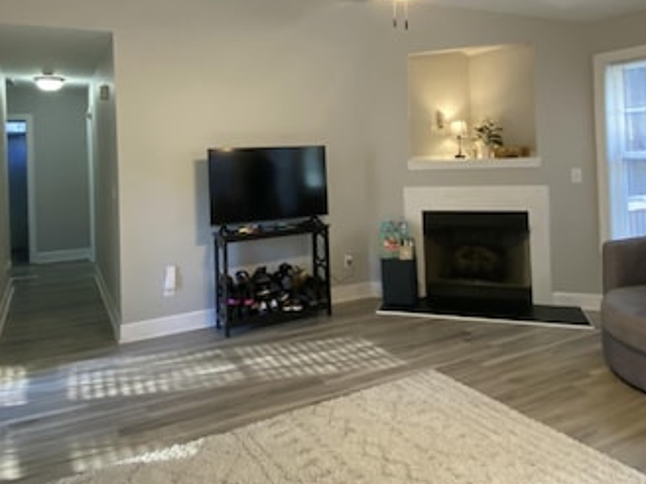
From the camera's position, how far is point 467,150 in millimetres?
5310

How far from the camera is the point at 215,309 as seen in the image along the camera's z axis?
4.44 meters

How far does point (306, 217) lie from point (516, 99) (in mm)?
2333

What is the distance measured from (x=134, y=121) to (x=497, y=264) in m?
3.42

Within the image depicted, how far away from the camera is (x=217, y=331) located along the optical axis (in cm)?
433

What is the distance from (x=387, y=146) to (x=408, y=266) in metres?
1.12

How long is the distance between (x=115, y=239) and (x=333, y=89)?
229 cm

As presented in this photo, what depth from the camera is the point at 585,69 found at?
173 inches

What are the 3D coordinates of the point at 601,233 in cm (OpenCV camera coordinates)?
(229, -12, 456)

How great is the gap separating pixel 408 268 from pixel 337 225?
73cm

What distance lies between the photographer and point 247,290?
442cm

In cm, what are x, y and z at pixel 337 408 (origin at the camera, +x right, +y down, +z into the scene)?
(7, 85, 302)

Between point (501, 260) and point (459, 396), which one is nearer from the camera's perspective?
point (459, 396)

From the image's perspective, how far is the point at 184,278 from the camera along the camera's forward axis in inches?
170

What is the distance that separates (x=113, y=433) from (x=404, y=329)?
227cm

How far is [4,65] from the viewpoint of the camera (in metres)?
4.97

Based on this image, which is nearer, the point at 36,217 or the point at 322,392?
the point at 322,392

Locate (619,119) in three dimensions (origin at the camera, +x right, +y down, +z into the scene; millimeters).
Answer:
(2429, -1042, 4382)

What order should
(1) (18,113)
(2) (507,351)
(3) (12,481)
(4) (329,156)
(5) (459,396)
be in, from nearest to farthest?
(3) (12,481) < (5) (459,396) < (2) (507,351) < (4) (329,156) < (1) (18,113)

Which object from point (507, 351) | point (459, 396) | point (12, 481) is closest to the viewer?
point (12, 481)

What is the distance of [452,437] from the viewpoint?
2.72m

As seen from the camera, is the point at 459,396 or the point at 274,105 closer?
the point at 459,396

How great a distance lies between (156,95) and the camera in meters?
3.94
